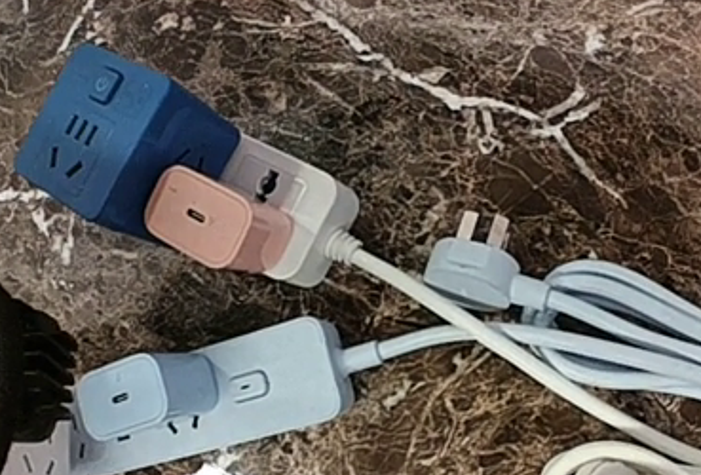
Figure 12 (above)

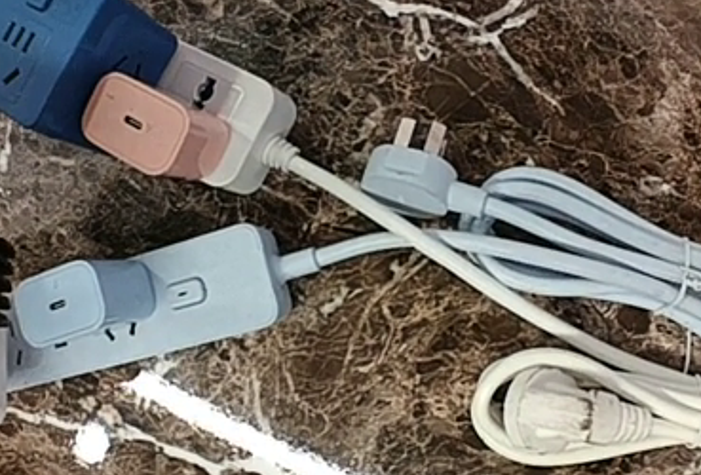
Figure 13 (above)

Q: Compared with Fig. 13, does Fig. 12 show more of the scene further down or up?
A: Up
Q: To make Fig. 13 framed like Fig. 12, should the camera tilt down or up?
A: Up
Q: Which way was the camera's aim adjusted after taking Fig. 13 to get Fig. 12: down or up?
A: Up
